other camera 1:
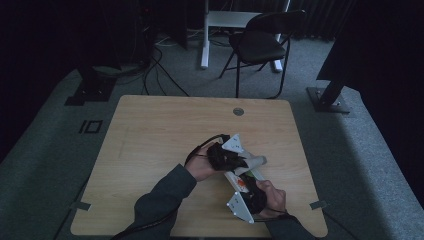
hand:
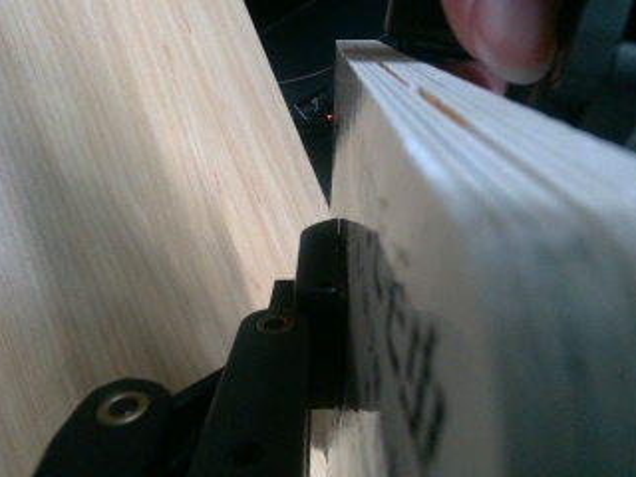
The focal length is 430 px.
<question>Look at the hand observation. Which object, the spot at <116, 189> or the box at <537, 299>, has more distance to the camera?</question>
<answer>spot at <116, 189></answer>
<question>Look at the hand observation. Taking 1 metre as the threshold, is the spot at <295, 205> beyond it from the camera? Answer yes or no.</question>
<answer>No.</answer>
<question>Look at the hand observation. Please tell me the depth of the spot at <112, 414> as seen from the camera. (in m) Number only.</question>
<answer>0.066</answer>
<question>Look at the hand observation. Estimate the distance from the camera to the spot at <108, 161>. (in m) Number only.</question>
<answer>0.243</answer>
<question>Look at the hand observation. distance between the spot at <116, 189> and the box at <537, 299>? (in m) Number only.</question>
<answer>0.242</answer>
